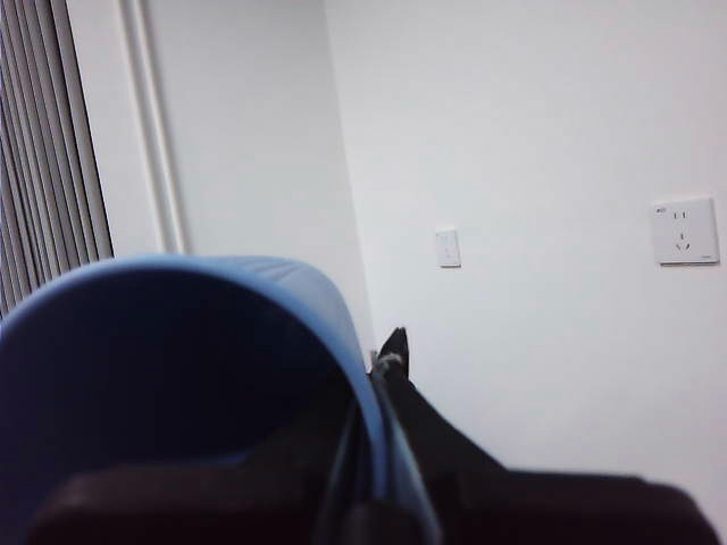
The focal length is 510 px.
Distance of the darker blue cup located at [172, 376] from the lens?
[A] 9 cm
[B] 29 cm
[C] 16 cm
[D] 51 cm
[C]
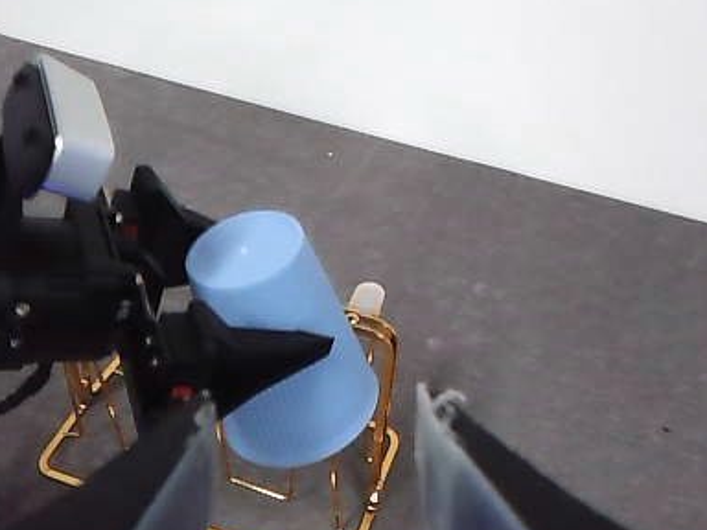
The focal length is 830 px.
Distance of the held cup located at [308, 400] from the lens?
[A] 65 cm
[B] 39 cm
[B]
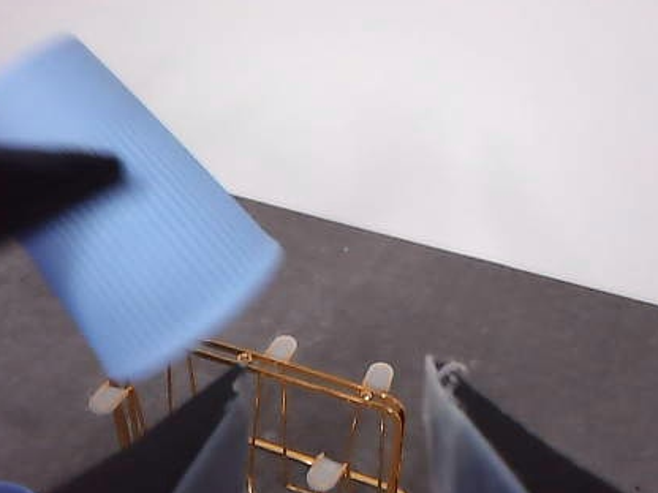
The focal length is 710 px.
Distance of the rack located at [306, 375] from the lens?
[A] 25 cm
[B] 48 cm
[B]
